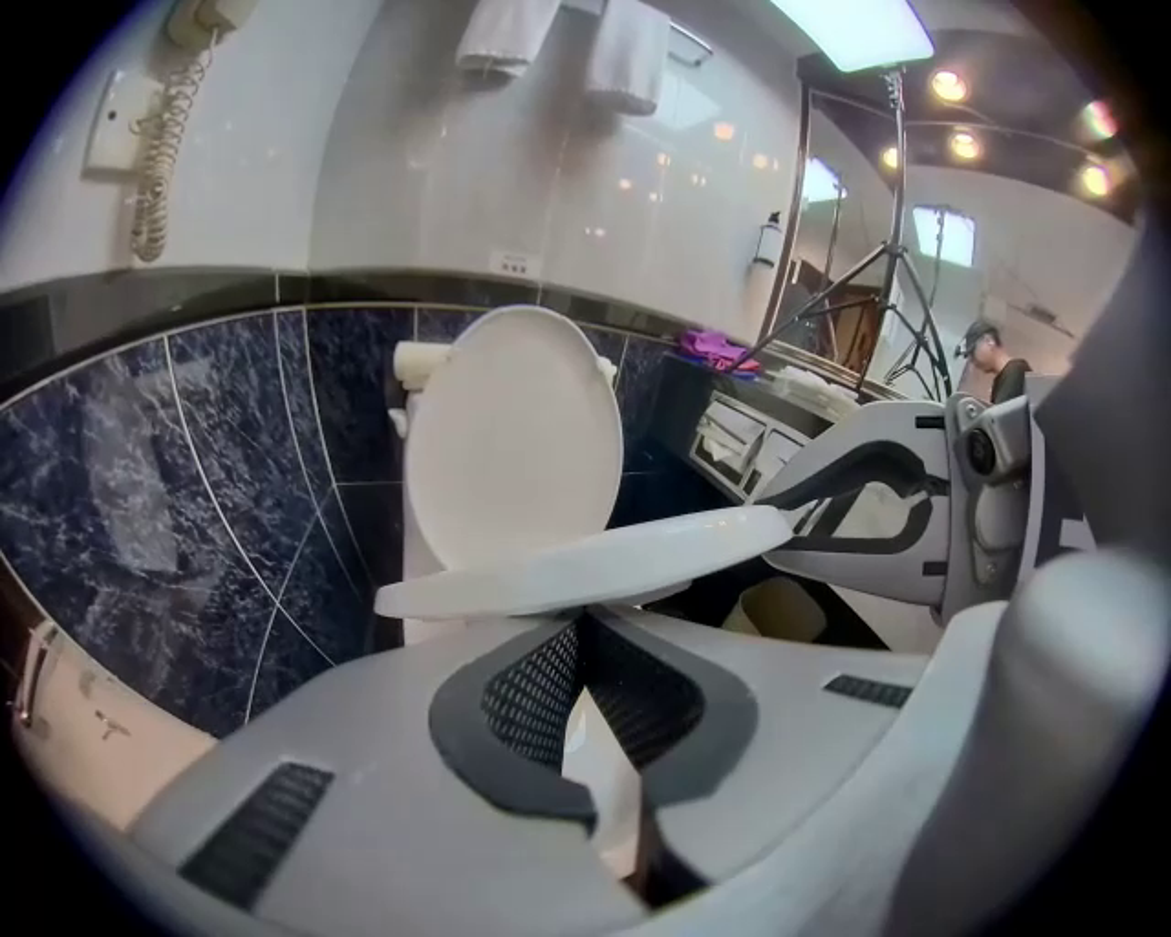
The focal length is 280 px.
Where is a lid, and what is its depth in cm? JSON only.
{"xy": [515, 440], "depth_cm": 42.3}
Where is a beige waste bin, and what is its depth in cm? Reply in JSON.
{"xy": [778, 610], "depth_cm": 69.5}
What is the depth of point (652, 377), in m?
0.710
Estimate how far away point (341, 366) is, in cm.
43.7
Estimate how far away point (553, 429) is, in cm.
44.2
